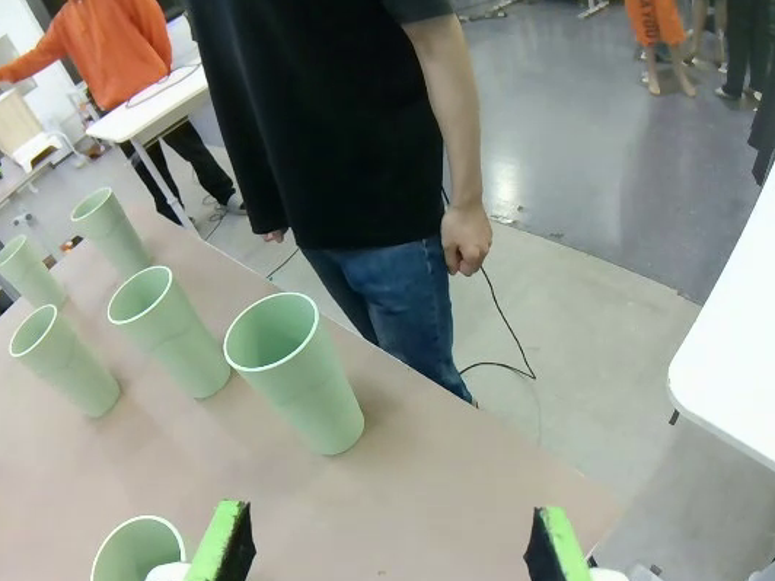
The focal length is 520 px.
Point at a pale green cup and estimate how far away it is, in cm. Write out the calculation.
Pixel: (271, 335)
Edges: (273, 402), (331, 345)
Apparent size = √((331 - 273)² + (402 - 345)²) = 81 px
Physical size ≈ 7.1 cm
Depth = focal length · physical size / apparent size = 520 · 7.1 / 81 = 45.6 cm
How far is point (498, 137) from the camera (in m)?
2.613
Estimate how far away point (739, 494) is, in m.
1.158
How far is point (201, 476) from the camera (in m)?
0.576
